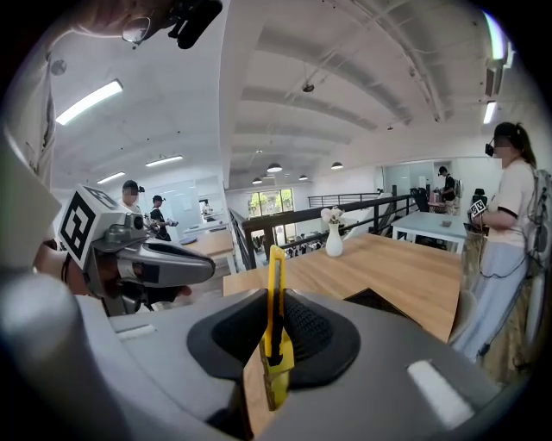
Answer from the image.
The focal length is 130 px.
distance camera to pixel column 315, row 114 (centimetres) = 327.6
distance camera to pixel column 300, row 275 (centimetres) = 61.6
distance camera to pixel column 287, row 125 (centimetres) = 384.8
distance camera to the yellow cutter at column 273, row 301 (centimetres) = 10.2
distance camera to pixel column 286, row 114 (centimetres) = 323.8
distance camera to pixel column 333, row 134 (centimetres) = 466.9
